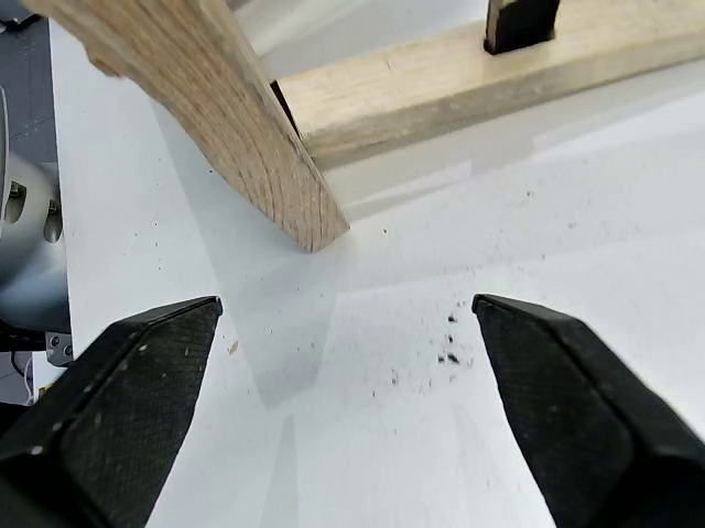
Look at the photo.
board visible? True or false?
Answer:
True
